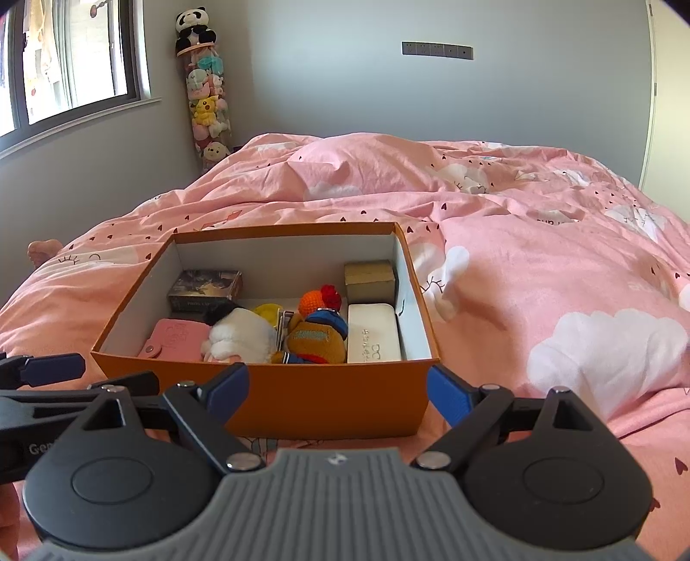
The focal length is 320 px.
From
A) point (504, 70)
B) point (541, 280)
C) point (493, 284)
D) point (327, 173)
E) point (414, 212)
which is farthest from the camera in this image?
point (504, 70)

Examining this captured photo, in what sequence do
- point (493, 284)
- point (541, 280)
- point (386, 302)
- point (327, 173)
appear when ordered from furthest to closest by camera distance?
point (327, 173) > point (386, 302) > point (493, 284) > point (541, 280)

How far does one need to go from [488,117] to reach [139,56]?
217.5 cm

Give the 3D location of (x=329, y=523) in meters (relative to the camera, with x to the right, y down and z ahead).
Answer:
(-0.002, 0.036, 0.040)

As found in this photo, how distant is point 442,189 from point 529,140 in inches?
63.59

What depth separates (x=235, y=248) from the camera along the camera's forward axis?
399mm

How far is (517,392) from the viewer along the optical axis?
0.22 metres

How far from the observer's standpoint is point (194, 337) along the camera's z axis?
31.7cm

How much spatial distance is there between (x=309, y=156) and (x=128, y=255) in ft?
1.60

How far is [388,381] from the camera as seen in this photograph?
8.84 inches

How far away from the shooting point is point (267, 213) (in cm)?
61.2

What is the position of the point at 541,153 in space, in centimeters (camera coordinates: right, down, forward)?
(79.0, -54.0, 100.7)

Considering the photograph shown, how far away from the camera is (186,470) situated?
50 mm

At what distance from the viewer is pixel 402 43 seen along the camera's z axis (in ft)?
4.92

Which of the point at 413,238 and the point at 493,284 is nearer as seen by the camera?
the point at 493,284

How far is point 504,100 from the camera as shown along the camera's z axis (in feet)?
5.15

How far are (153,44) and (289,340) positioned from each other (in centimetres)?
211.0

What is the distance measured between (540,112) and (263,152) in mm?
1770

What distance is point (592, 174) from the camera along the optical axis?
2.881 feet

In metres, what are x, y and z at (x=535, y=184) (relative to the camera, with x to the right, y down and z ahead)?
(0.576, -0.313, 0.793)

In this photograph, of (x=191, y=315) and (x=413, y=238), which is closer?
(x=191, y=315)

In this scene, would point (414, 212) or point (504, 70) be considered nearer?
point (414, 212)

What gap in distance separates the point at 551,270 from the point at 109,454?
1.301 ft
